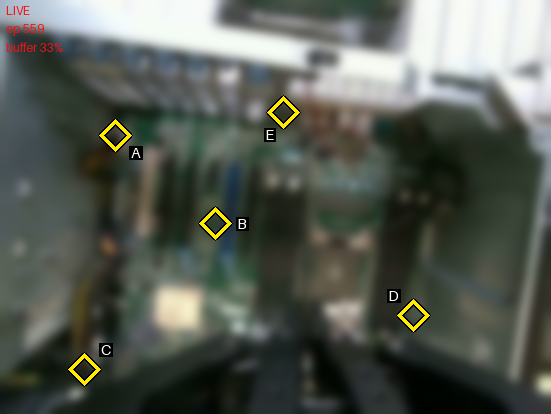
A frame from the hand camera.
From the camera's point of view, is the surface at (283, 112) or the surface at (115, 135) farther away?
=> The surface at (283, 112)
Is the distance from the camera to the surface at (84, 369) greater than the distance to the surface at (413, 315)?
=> No
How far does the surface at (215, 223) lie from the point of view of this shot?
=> About 34.8 centimeters
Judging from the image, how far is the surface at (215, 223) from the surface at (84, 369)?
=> About 16.9 centimeters
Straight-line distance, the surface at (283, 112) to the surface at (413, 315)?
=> About 26.2 centimeters
